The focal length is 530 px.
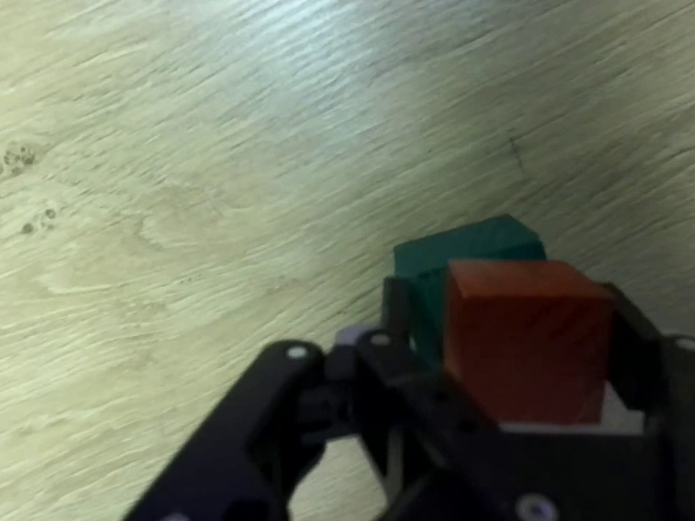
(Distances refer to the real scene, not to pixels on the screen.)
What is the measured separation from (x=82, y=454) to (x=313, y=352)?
0.641 ft

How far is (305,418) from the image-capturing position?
0.115 meters

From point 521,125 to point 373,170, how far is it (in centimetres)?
6.2

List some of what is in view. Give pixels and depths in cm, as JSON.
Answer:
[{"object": "green block", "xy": [466, 244], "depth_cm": 18.8}, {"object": "orange block", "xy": [528, 354], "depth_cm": 13.3}]

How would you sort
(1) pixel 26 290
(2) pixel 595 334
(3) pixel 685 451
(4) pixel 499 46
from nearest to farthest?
(3) pixel 685 451 < (2) pixel 595 334 < (4) pixel 499 46 < (1) pixel 26 290

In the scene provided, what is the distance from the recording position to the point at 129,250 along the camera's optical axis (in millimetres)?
233

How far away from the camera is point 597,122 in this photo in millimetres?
205

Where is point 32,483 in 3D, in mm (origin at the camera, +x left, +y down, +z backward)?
(149, 106, -265)

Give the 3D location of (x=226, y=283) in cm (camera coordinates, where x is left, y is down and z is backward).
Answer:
(5.1, 1.0, -23.2)

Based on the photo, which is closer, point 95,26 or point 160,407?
point 95,26

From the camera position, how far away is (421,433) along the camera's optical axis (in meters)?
0.088

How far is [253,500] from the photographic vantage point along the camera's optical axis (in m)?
0.081

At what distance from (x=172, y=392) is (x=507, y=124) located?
187mm

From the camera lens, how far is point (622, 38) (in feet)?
0.647

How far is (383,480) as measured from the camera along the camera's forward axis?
0.113 meters

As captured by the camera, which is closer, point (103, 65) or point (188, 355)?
point (103, 65)

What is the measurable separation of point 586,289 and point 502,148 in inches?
3.61

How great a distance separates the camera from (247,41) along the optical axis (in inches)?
8.18
